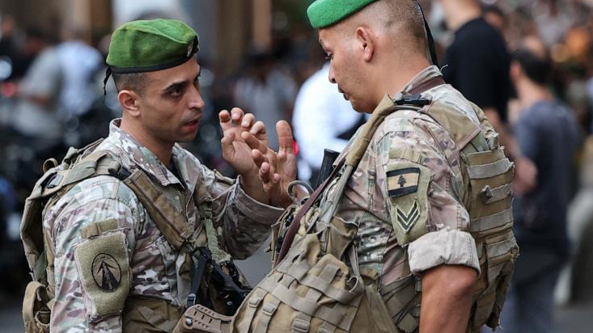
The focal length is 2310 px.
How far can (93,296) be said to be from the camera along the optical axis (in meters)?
5.82

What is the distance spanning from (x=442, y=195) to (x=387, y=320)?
34 centimetres

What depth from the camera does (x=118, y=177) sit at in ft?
20.2

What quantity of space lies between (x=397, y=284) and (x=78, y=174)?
3.33 feet

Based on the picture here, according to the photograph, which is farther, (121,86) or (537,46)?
(537,46)

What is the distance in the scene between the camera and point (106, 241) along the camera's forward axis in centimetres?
587

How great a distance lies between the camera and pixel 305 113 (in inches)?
492

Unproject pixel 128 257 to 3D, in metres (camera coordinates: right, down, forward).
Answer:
(-0.43, 0.24, 5.97)

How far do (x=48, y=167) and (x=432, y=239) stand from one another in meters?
1.74

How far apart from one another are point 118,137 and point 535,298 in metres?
5.85

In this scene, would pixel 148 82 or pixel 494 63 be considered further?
pixel 494 63

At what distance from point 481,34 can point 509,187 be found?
541 centimetres

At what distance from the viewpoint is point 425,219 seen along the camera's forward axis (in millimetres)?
5360

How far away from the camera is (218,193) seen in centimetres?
703

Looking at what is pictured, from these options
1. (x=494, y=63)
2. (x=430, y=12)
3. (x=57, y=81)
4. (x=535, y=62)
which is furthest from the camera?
(x=57, y=81)

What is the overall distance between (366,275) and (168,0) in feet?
80.7

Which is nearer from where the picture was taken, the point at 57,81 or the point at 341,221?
the point at 341,221

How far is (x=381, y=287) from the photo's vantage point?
561cm

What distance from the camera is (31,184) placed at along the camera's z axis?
800 inches

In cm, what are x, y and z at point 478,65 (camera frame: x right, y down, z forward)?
(88, -49, 1119)

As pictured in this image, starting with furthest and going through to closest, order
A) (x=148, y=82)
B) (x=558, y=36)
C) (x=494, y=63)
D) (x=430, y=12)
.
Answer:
(x=558, y=36)
(x=430, y=12)
(x=494, y=63)
(x=148, y=82)

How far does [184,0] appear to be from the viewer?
43209 mm

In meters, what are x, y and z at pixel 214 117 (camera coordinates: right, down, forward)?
(-1.15, -0.69, 32.41)
